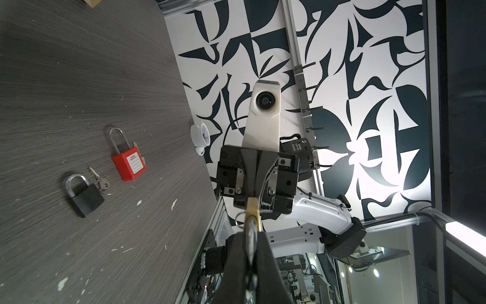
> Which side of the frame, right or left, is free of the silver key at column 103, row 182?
right
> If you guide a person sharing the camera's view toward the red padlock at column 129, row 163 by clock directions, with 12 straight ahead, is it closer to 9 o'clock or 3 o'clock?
9 o'clock
